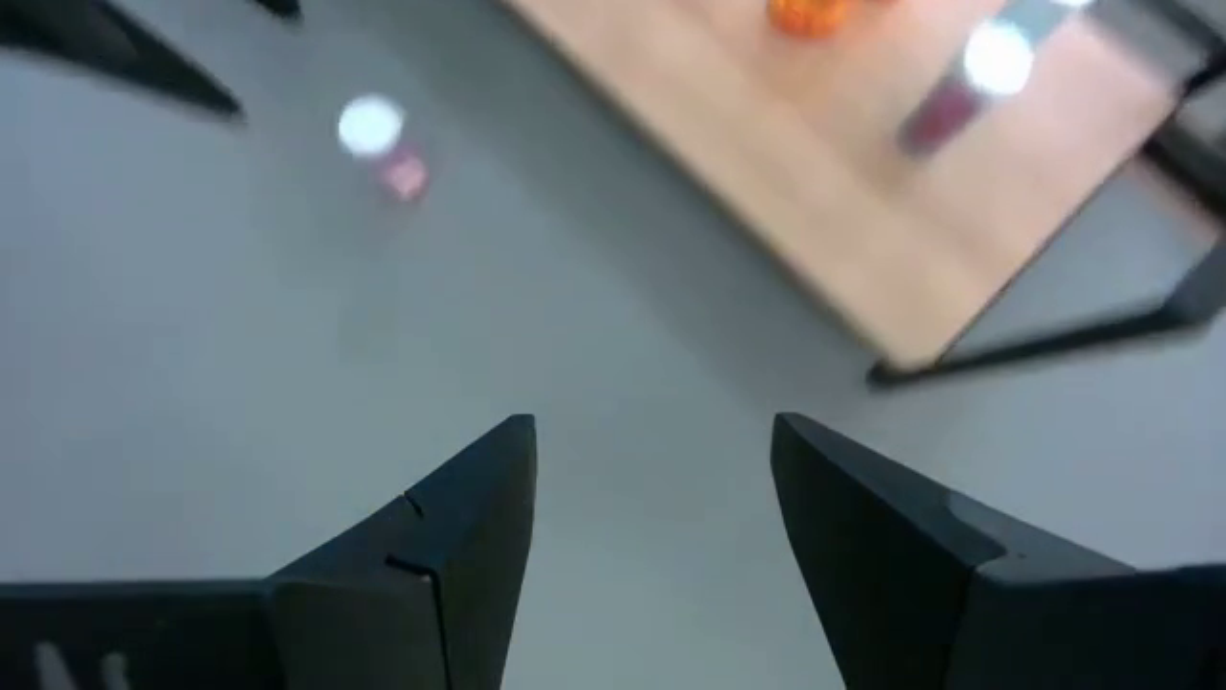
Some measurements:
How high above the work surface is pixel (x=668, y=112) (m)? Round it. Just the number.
0.05
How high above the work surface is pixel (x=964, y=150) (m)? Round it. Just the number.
0.05
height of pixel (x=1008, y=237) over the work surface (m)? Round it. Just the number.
0.05
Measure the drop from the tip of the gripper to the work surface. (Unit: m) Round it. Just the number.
0.21
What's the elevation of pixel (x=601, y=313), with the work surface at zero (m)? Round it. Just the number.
0.00
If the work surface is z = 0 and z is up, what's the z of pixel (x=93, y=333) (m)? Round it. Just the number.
0.00
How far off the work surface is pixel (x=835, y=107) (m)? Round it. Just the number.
0.05
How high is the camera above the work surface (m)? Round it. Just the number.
0.32
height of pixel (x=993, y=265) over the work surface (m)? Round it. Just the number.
0.05
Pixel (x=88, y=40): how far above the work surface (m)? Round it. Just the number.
0.16
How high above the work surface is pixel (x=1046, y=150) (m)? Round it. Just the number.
0.05
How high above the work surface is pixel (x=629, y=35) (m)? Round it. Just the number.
0.05
